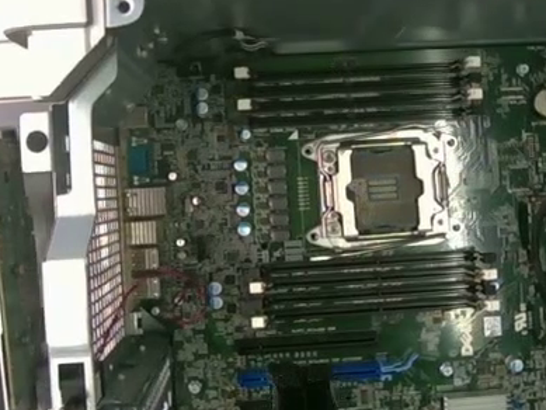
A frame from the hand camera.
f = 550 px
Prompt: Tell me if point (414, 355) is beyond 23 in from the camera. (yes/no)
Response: no

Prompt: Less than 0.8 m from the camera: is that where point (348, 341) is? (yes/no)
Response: yes

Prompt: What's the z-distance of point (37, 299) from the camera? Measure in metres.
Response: Point (37, 299) sits about 0.343 m away.

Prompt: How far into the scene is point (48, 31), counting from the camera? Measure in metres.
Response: I'd say 0.211 m.

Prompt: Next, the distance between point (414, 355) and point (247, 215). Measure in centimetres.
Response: I get 13.8 cm.

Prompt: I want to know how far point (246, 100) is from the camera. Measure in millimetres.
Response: 343 mm.

